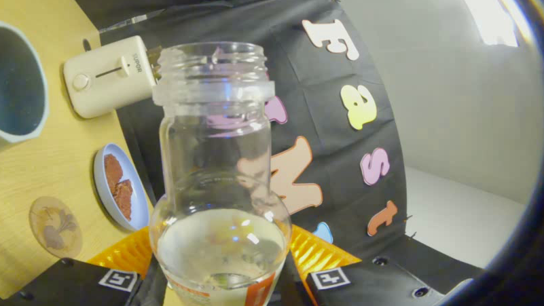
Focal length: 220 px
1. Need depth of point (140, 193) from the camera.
Roughly 42 centimeters from the viewpoint.
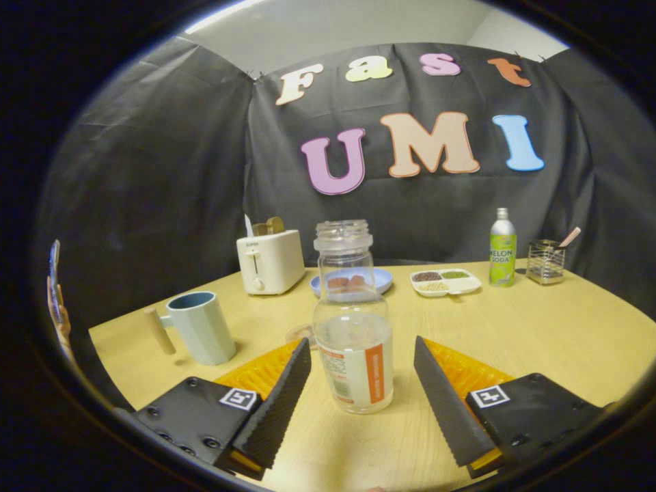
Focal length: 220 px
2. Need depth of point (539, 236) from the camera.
Roughly 52 centimeters from the viewpoint.
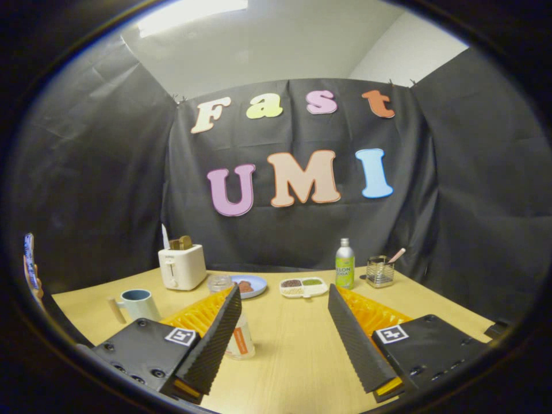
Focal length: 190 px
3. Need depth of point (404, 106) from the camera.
Roughly 83 centimeters from the viewpoint.
